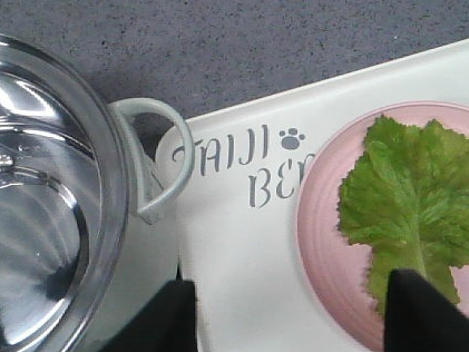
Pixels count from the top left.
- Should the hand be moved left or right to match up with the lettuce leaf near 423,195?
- right
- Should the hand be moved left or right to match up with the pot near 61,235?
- left
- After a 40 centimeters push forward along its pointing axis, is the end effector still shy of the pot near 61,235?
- no
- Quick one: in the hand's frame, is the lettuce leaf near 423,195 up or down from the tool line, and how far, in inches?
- 3.5 inches down
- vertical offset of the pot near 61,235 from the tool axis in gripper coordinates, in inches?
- 4.4 inches down
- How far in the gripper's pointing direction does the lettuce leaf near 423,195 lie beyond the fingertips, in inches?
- 10.2 inches
